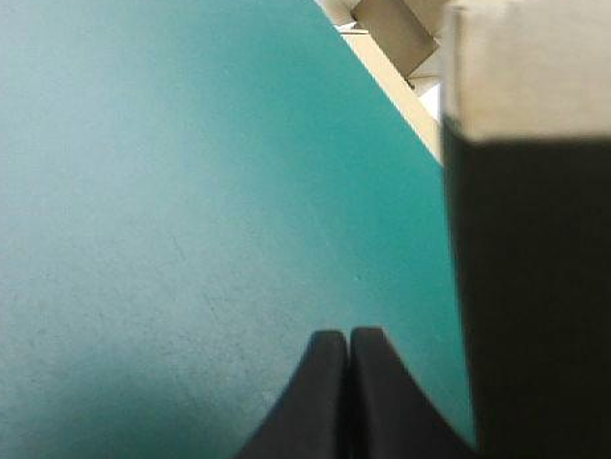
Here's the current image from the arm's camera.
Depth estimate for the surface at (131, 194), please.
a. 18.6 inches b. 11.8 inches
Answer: a
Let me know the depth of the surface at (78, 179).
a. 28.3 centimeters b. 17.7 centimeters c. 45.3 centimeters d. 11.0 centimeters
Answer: c
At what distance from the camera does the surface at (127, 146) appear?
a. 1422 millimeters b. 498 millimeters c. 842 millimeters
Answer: b
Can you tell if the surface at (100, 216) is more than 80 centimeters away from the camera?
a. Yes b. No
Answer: b
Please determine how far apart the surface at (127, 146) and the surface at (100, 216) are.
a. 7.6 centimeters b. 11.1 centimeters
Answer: a
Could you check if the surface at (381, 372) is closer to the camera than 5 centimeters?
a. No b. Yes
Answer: a
